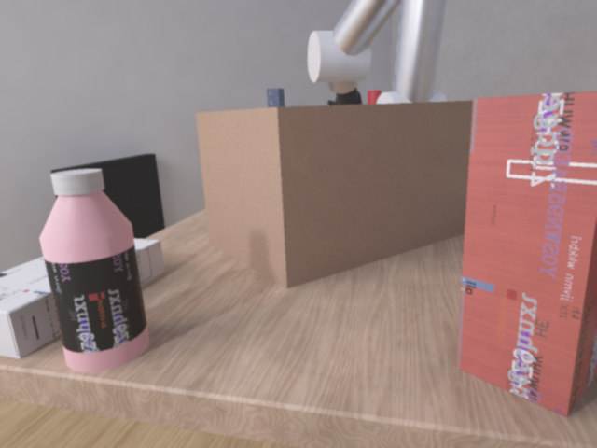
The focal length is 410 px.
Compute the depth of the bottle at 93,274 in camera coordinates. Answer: Approximately 0.265 m.
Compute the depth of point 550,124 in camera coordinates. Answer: Approximately 0.198 m.
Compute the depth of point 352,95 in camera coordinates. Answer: Approximately 0.940 m.
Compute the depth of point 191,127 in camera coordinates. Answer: Approximately 2.709 m.
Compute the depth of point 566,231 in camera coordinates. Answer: Approximately 0.202 m.
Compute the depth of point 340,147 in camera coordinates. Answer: Approximately 0.402 m.
